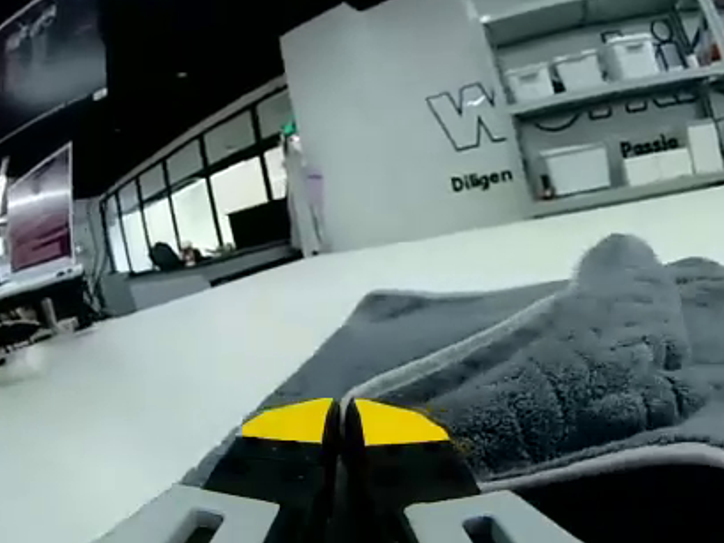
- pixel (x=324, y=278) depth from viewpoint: 0.774 m
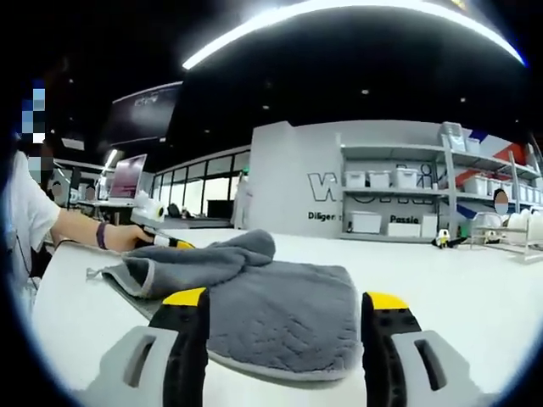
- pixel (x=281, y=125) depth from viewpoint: 3.033 m
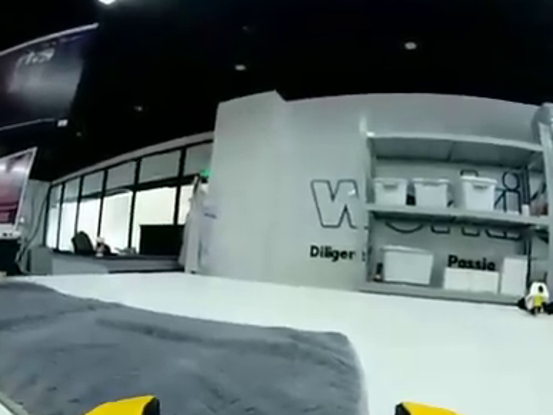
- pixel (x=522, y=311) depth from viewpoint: 0.626 m
